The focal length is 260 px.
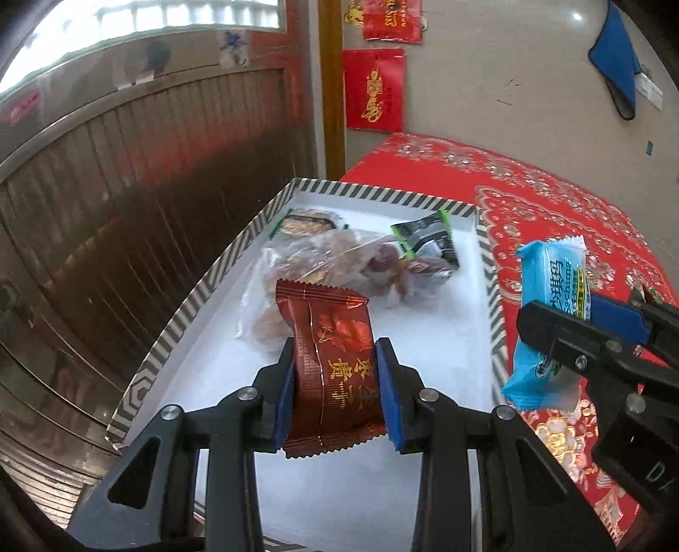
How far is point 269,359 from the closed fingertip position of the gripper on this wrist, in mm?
68

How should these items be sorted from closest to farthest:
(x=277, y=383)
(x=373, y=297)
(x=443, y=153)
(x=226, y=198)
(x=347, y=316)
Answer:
(x=277, y=383) → (x=347, y=316) → (x=373, y=297) → (x=226, y=198) → (x=443, y=153)

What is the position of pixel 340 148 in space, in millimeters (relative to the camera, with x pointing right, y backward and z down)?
(14, -725, -401)

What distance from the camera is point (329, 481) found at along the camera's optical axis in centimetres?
11.6

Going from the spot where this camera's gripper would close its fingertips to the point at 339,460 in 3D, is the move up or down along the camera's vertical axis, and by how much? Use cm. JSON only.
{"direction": "down", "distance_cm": 6.9}

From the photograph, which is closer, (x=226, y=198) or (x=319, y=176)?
(x=226, y=198)

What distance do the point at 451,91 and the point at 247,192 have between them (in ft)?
1.909

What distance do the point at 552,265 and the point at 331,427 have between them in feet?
0.376

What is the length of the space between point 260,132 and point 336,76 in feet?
1.025

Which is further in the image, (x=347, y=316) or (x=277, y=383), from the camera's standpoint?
(x=347, y=316)

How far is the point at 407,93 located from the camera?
55.6 cm

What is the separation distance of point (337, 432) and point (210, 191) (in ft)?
1.429

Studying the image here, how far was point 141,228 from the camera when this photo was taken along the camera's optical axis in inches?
11.47

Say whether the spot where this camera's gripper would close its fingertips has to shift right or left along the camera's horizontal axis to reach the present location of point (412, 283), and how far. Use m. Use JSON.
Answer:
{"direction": "right", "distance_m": 0.055}

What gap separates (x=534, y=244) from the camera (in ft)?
0.297

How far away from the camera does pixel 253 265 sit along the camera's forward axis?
0.242 meters

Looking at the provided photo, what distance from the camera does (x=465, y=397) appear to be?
147mm

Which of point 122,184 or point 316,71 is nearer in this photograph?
point 122,184

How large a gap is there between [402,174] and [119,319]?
501 millimetres

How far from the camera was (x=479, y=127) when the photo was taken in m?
0.538

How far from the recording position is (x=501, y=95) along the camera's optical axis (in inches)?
17.64

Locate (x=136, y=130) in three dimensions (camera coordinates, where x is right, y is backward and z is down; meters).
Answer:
(-0.264, -0.225, -0.199)

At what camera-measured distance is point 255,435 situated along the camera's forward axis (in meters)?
0.064

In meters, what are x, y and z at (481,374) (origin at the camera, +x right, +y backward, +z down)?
(0.103, -0.155, 0.066)

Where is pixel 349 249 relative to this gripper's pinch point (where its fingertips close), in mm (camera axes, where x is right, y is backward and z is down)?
(9, -35, -54)

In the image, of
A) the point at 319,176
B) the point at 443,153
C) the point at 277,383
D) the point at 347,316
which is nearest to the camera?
the point at 277,383

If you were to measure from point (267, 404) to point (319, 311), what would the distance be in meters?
0.052
